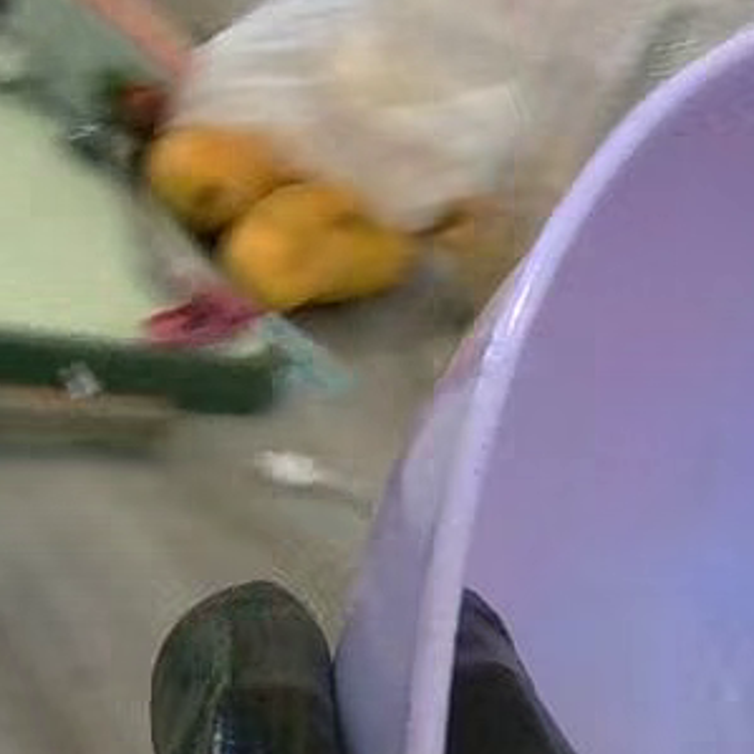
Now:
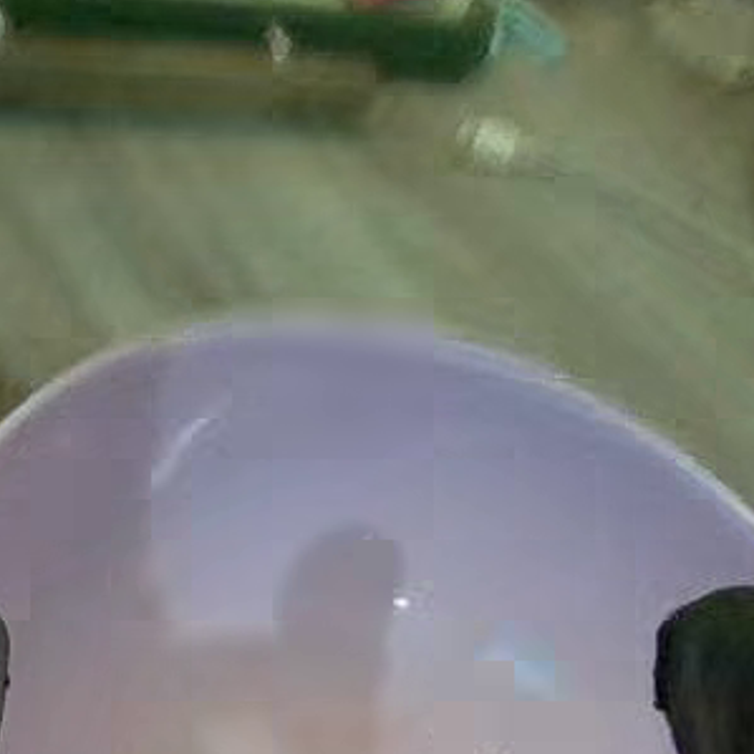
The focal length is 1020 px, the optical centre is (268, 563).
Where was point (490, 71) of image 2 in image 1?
[281, 406]
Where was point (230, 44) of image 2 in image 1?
[28, 379]
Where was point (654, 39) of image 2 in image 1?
[428, 376]
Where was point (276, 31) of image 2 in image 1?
[75, 368]
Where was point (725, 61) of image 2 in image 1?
hidden
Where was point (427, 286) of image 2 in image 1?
hidden
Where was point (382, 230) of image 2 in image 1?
[178, 554]
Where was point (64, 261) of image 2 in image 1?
out of view
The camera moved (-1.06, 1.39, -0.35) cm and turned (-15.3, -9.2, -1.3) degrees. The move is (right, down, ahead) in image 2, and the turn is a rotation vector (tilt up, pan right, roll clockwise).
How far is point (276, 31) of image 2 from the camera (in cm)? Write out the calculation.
Same point in image 1: (75, 368)
Lens distortion: small
With the camera's turn undone = (75, 368) rotated by (15.3, 9.2, 1.3) degrees = (240, 66)
Disparity in x = 240 − 276 = -36 px
Pixels from centre = 240 − 268 = -28 px
Depth = (focal length × move right − pixels from centre × move ahead) ÷ disparity = (1020 × (-1.06) − (-28) × (-0.35)) ÷ (-36) = (-1081.2 − 9.8) ÷ (-36) = -1091 ÷ (-36) = 30.3 cm
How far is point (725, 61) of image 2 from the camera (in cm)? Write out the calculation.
Same point in image 1: hidden, so can't triangulate
Depth by eye ≈ 42.7 cm
